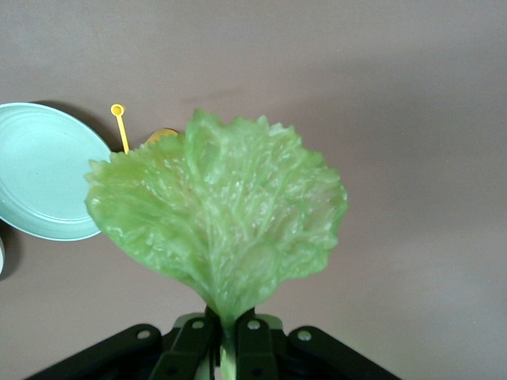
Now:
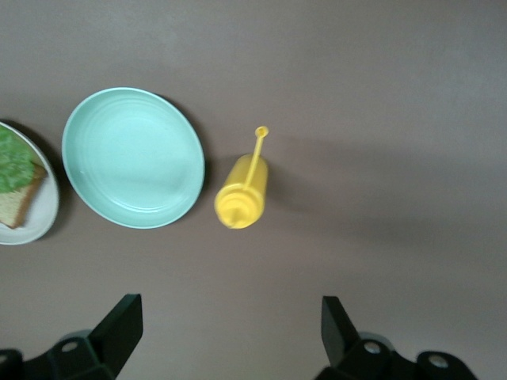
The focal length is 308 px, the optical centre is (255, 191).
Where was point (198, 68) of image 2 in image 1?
[67, 59]
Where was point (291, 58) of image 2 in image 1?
[156, 13]
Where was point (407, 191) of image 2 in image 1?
[332, 114]
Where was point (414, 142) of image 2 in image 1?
[321, 61]
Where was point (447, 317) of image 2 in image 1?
[418, 225]
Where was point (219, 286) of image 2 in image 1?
hidden
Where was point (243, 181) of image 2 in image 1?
hidden
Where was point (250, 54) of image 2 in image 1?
[112, 24]
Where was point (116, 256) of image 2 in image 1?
[82, 269]
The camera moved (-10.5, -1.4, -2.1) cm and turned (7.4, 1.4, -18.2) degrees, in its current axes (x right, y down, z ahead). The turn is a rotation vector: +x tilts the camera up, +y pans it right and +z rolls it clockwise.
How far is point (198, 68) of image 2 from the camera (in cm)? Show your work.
Same point in image 1: (67, 59)
Lens distortion: small
Without the rotation = (67, 59) rotated by (-7.4, -1.4, 18.2) degrees = (110, 52)
Disparity in x = 110 - 198 = -88 px
Pixels from centre = 110 - 255 = -145 px
Depth = (focal length * move right - pixels from centre * move ahead) / disparity = (308 * (-10.5) - (-145) * (-2.1)) / (-88) = (-3234 - 304.5) / (-88) = -3538.5 / (-88) = 40.2 cm
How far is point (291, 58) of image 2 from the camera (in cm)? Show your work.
Same point in image 1: (156, 13)
Lens distortion: small
Without the rotation = (156, 13) rotated by (-7.4, -1.4, 18.2) degrees = (206, 40)
Disparity in x = 206 - 291 = -85 px
Pixels from centre = 206 - 255 = -49 px
Depth = (focal length * move right - pixels from centre * move ahead) / disparity = (308 * (-10.5) - (-49) * (-2.1)) / (-85) = (-3234 - 102.9) / (-85) = -3336.9 / (-85) = 39.3 cm
